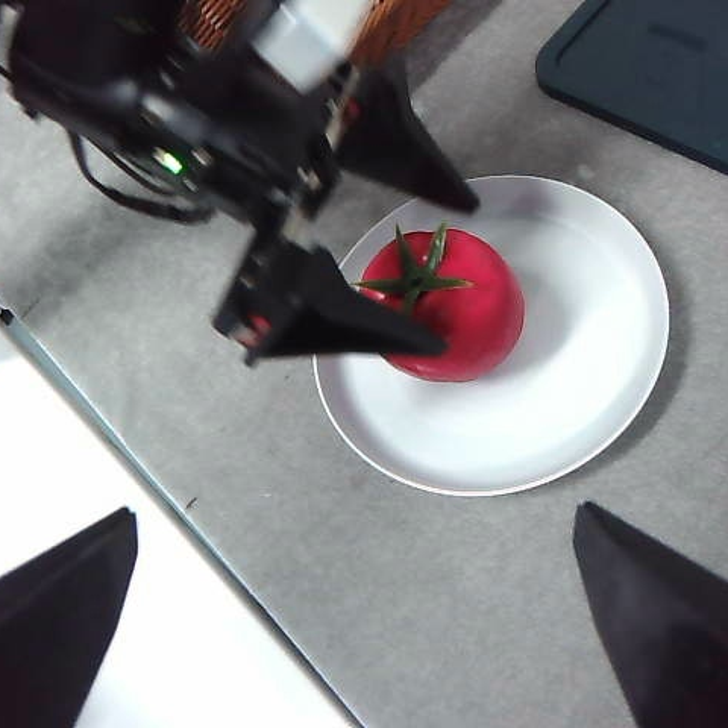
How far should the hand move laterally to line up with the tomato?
4.3 cm right.
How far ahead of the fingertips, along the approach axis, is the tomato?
About 21.8 cm.
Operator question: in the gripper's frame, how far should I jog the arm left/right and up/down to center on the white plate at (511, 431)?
7.9 cm right / 8.7 cm down.
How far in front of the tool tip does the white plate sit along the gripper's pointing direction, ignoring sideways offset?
About 20.7 cm.
